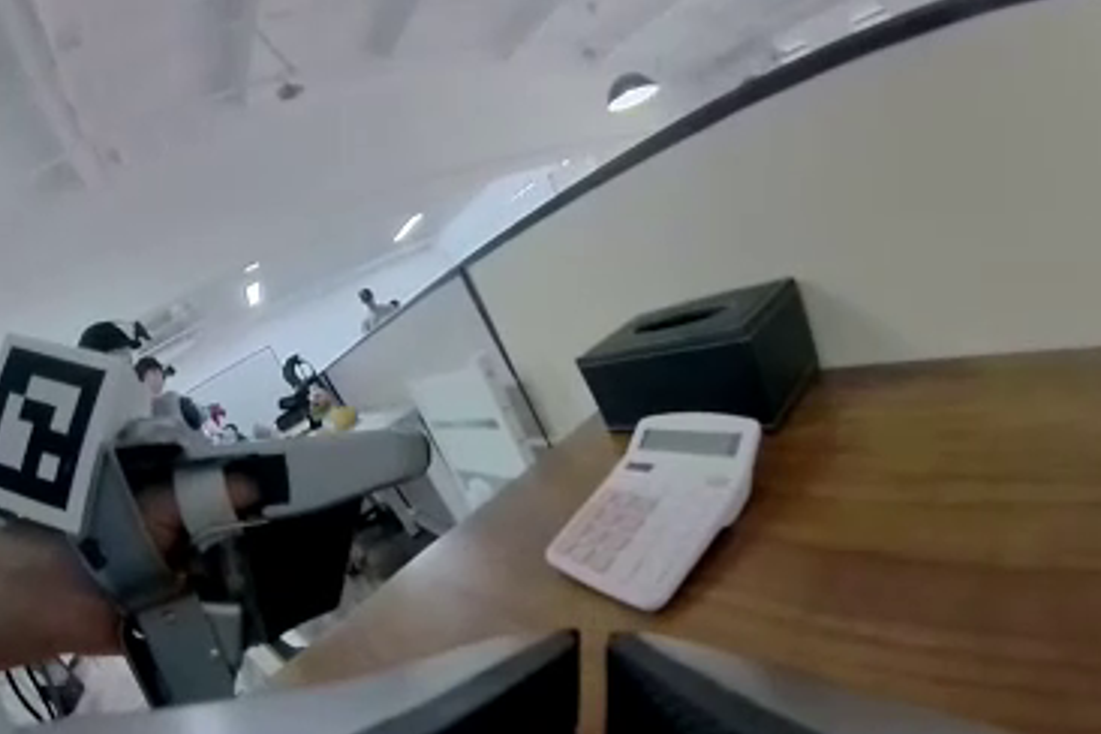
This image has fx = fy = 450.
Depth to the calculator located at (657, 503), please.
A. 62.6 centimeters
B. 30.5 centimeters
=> B
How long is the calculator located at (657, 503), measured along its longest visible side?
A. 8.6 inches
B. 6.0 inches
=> B
